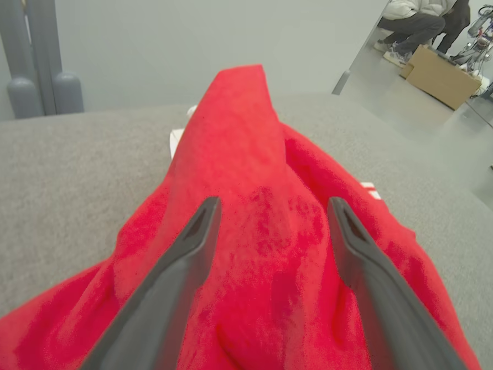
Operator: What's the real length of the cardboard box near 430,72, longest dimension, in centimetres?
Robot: Approximately 59.3 centimetres.
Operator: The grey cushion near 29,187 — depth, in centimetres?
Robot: Approximately 16.8 centimetres.
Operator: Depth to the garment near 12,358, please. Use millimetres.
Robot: Approximately 101 millimetres.
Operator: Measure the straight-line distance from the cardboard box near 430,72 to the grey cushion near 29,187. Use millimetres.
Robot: Approximately 2837 millimetres.
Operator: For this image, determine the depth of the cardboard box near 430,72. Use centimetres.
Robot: Approximately 229.3 centimetres.
